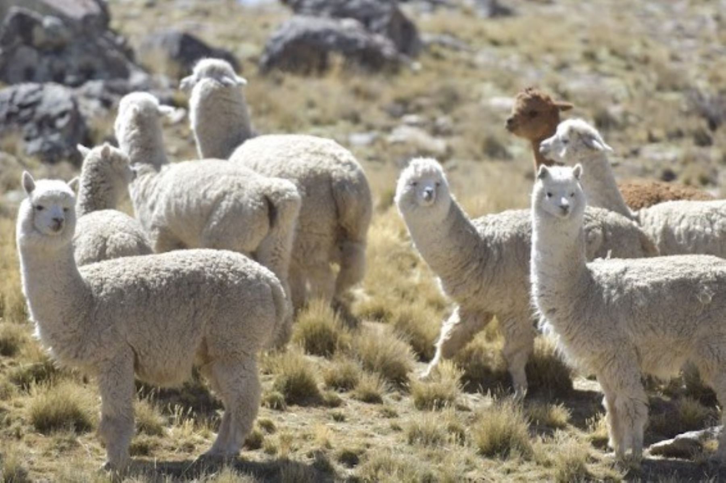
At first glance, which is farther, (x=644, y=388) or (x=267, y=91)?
(x=267, y=91)

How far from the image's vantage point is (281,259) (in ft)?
62.5

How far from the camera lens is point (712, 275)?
51.8ft

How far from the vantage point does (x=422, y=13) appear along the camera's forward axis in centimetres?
5550

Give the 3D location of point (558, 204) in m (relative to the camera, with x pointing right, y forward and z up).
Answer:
(1.23, 15.77, 0.24)

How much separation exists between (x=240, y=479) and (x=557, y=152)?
7.42m

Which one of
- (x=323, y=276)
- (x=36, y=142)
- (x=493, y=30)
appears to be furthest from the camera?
(x=493, y=30)

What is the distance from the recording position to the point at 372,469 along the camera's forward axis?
50.9 ft

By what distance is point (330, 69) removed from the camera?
41.2m

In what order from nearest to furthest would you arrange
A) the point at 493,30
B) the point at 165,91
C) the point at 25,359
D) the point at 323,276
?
the point at 25,359 < the point at 323,276 < the point at 165,91 < the point at 493,30

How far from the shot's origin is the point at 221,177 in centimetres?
1903

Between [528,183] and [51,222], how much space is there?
1777 cm

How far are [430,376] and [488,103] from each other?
72.3 ft

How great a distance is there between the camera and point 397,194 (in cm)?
1878

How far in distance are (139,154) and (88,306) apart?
21.4ft

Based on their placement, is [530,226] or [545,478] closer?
[545,478]

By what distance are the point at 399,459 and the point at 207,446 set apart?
1.36m

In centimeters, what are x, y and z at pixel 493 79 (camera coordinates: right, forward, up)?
(226, 4375, 282)

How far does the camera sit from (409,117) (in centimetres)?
3869

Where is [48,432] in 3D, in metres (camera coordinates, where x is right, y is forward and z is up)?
(-2.05, 16.34, -1.24)

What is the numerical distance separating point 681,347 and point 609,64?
3090cm

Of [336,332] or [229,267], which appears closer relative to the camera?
[229,267]

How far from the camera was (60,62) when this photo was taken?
120 feet
